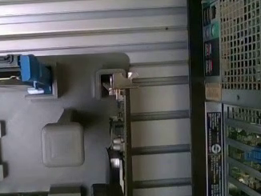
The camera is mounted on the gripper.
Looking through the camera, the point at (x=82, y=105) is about 0.351 m away.
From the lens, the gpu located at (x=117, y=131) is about 0.284 m away.
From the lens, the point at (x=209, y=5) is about 0.336 m away.
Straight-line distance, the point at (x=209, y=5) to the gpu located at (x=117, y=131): 0.163 m.
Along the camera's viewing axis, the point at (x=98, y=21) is 0.357 m out.
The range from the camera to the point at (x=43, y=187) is 0.344 m.
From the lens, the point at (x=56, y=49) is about 0.352 m away.
